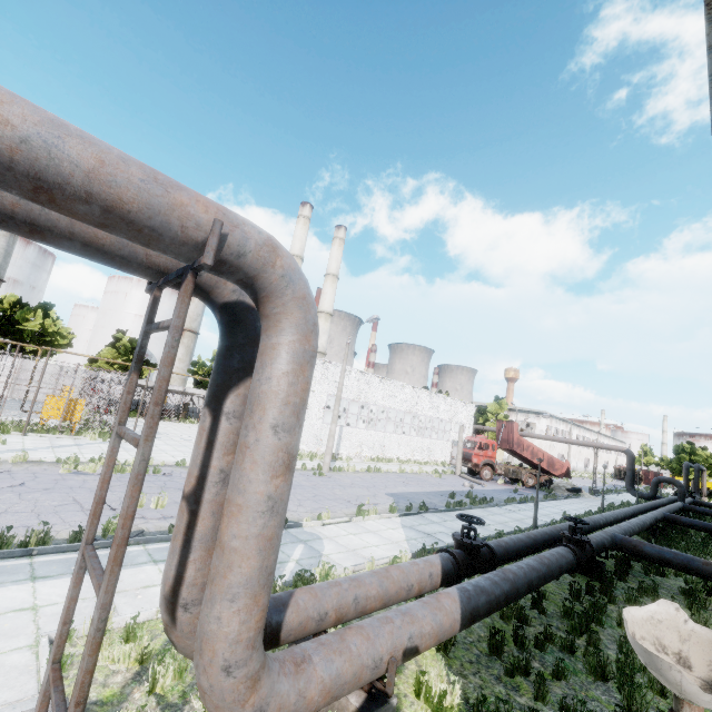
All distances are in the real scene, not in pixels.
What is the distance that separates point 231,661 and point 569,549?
32.5ft

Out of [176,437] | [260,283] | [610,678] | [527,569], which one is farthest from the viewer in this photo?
[176,437]

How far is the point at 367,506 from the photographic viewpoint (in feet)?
51.6

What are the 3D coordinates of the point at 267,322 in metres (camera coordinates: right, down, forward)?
(-0.85, -0.33, 3.44)

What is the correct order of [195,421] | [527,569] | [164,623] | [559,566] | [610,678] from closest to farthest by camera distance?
[164,623] < [610,678] < [527,569] < [559,566] < [195,421]

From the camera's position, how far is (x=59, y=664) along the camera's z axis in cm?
315

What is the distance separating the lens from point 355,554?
10055 mm

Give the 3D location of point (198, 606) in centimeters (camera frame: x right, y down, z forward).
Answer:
(-166, 265, 376)

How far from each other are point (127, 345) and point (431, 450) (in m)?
36.8

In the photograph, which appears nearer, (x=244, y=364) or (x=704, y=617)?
(x=244, y=364)

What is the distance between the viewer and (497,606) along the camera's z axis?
247 inches

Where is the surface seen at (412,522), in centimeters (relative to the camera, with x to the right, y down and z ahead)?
(228, 675, 1445)

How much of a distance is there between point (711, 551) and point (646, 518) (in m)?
3.33

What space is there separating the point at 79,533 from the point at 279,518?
7538 millimetres

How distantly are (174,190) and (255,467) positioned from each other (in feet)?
7.68

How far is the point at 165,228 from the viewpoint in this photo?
2.66 meters

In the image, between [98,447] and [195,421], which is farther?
[195,421]

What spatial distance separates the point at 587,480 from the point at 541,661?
6514 cm

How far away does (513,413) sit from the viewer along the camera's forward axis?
6562 centimetres

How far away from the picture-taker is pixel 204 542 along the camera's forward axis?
380 cm

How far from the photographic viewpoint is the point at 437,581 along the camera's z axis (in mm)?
6809

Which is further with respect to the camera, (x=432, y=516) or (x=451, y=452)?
(x=451, y=452)

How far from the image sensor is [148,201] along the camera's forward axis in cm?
253
